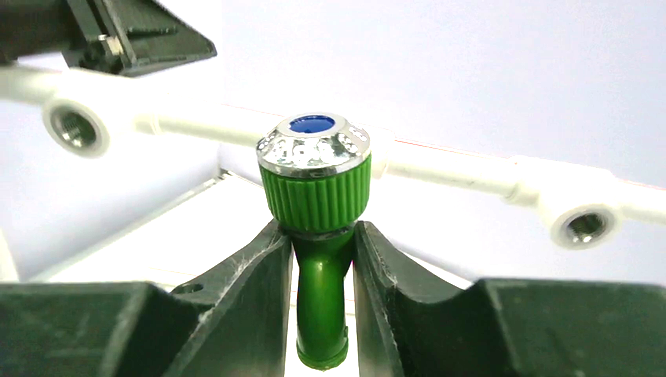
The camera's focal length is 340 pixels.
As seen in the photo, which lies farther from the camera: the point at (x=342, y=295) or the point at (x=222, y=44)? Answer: The point at (x=222, y=44).
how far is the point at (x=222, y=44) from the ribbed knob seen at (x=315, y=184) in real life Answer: Approx. 739 millimetres.
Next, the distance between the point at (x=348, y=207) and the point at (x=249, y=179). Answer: Approx. 780 millimetres.
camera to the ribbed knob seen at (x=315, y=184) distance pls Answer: Approx. 98 millimetres.
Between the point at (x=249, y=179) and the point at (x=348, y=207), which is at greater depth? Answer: The point at (x=249, y=179).
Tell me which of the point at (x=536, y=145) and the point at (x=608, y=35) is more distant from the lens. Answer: The point at (x=536, y=145).
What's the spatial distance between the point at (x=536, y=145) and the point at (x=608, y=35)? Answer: Approx. 170 millimetres.
